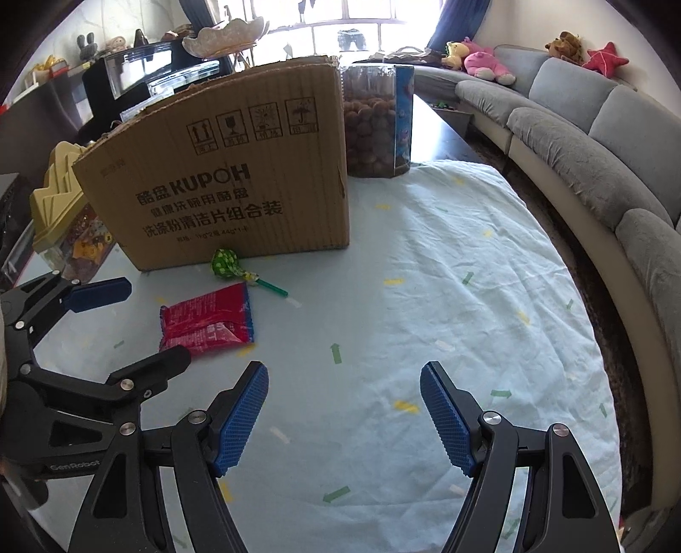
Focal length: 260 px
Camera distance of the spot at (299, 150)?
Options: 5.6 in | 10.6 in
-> 5.6 in
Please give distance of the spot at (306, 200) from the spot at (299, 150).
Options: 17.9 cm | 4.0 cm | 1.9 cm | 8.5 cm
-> 4.0 cm
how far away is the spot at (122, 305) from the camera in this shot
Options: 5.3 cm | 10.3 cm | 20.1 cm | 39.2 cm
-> 20.1 cm
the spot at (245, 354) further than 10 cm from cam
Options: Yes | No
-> Yes
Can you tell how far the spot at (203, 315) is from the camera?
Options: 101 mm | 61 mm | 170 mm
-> 170 mm
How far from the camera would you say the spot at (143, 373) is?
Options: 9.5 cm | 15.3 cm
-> 9.5 cm
